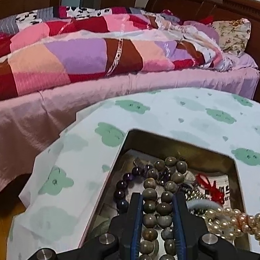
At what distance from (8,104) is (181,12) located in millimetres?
2074

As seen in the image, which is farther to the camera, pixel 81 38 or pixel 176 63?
pixel 176 63

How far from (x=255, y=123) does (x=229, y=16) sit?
1644 mm

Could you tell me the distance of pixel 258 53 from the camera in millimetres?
1358

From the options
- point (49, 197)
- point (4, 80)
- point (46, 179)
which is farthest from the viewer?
point (4, 80)

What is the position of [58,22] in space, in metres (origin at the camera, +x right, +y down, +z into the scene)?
(-0.380, -0.557, 0.922)

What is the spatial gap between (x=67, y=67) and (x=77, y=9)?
1.419m

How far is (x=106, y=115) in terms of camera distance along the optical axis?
347mm

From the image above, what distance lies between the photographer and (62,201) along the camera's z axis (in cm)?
21.0

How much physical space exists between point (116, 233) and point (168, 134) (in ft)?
0.876

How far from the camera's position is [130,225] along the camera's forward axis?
0.277 ft

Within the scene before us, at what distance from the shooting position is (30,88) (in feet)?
2.160

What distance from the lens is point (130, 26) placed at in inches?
43.93

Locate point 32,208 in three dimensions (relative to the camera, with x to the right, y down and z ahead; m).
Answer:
(-0.118, 0.089, 0.211)

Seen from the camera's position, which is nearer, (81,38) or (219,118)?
(219,118)

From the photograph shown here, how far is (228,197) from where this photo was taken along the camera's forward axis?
22.3 cm

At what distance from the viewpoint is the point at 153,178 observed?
137 mm
